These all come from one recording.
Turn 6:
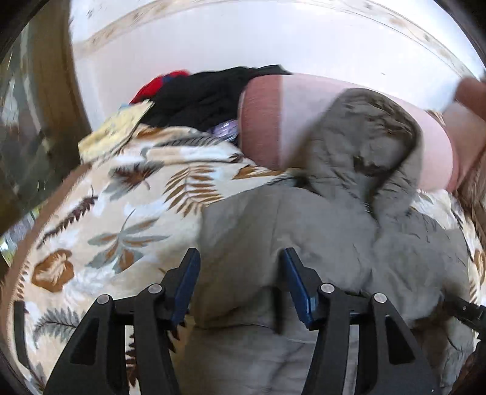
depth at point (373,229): 26.1 centimeters
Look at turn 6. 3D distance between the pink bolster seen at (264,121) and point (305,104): 11.0 centimeters
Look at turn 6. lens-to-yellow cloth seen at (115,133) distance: 48.6 centimeters
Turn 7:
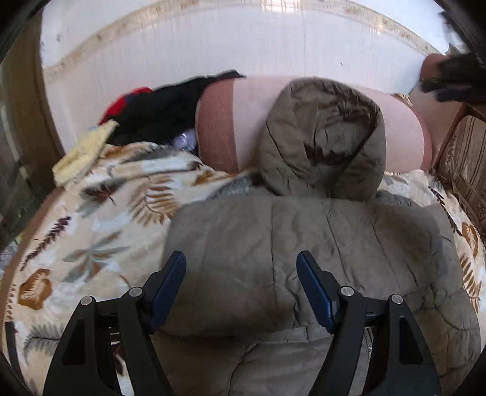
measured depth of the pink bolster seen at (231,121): 41.8 centimeters
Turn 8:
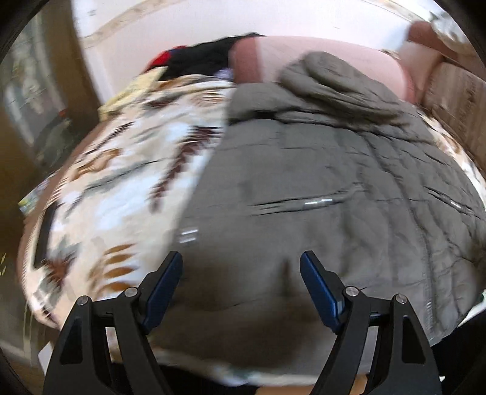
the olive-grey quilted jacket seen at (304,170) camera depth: 21.7 centimeters
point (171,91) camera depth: 56.1 centimeters
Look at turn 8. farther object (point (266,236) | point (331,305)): Point (266,236)
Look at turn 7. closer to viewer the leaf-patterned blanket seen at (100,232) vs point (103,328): Point (103,328)
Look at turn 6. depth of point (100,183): 39.1 centimeters
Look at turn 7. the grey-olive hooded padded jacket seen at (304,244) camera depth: 19.9 centimeters
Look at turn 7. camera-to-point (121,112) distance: 50.9 centimeters
